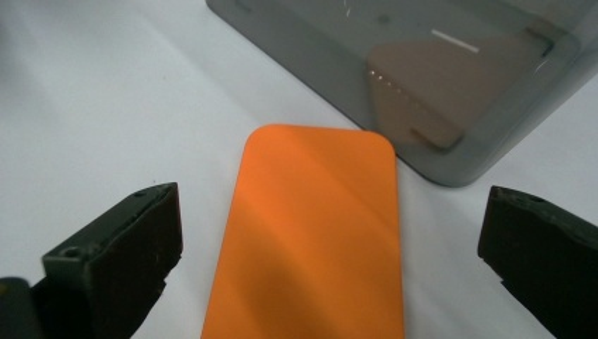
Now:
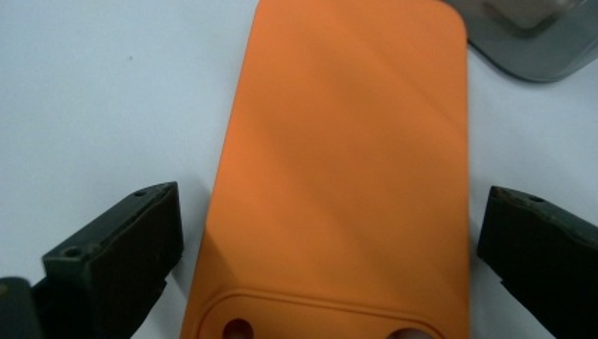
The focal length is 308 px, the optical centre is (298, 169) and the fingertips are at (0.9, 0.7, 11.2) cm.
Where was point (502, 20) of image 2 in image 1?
[425, 142]
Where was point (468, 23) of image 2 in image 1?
[396, 145]
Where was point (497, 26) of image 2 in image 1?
[420, 145]
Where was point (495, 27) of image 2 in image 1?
[419, 147]
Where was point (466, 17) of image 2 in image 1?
[393, 142]
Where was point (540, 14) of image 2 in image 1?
[453, 137]
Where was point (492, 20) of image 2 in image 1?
[417, 142]
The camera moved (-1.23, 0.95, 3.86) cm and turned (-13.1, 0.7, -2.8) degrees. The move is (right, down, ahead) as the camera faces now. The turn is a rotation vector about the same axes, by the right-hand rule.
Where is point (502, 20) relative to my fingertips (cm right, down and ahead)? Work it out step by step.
Match in image 1: (425, 142)
Lens distortion: small
Without the rotation = (425, 142) rotated by (13.1, -0.7, 2.8) degrees = (429, 75)
Disparity in x = 429 - 502 = -73 px
Pixels from centre = 429 - 298 = 131 px
Depth = (focal length * move right - pixels from centre * move ahead) / disparity = (308 * (-1.23) - 131 * 3.86) / (-73) = (-378.84 - 505.66) / (-73) = -884.5 / (-73) = 12.1 cm
Right of the camera = (x - centre x) * depth / focal length = (502 - 298) * 12.1 / 308 = 8.0 cm
Down from the camera = (y - centre y) * depth / focal length = (20 - 169) * 12.1 / 308 = -5.9 cm
From the fingertips = (right, down, depth) - fingertips = (8.0, -5.9, 12.1) - (0.9, 0.7, 11.2) = (7.1, -6.6, 0.9) cm
Would the fingertips close on that exact spot? no
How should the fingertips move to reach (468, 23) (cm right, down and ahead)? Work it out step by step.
Match in image 1: (396, 145)
Lens distortion: small
Without the rotation = (396, 145) rotated by (13.1, -0.7, 2.8) degrees = (399, 77)
Disparity in x = 399 - 468 = -69 px
Pixels from centre = 399 - 298 = 101 px
Depth = (focal length * move right - pixels from centre * move ahead) / disparity = (308 * (-1.23) - 101 * 3.86) / (-69) = (-378.84 - 389.86) / (-69) = -768.7 / (-69) = 11.1 cm
Right of the camera = (x - centre x) * depth / focal length = (468 - 298) * 11.1 / 308 = 6.1 cm
Down from the camera = (y - centre y) * depth / focal length = (23 - 169) * 11.1 / 308 = -5.3 cm
From the fingertips = (right, down, depth) - fingertips = (6.1, -5.3, 11.1) - (0.9, 0.7, 11.2) = (5.2, -6.0, -0.1) cm
Would the fingertips close on that exact spot? no
